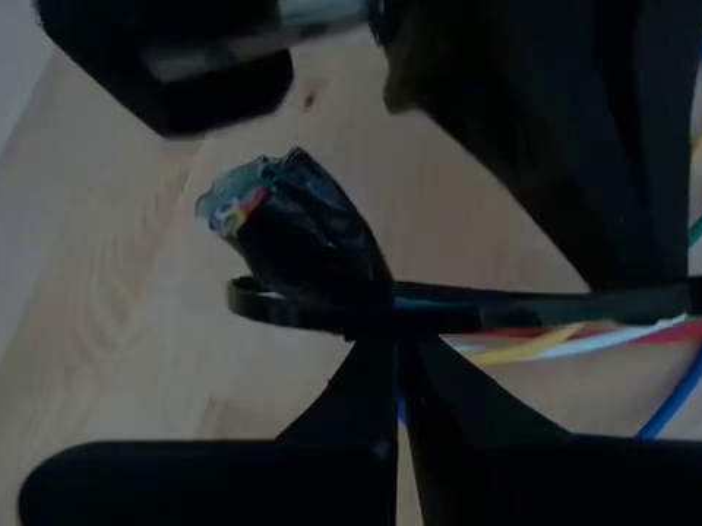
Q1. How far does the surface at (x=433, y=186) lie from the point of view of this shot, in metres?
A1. 0.199 metres

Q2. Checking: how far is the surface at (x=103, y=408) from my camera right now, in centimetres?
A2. 18.5 centimetres

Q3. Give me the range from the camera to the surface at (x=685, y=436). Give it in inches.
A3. 6.7 inches

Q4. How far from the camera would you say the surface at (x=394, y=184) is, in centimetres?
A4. 20.0 centimetres

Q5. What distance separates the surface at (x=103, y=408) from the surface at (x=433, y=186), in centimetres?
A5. 16.0 centimetres

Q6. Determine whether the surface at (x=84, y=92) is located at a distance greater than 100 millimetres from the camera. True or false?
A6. true

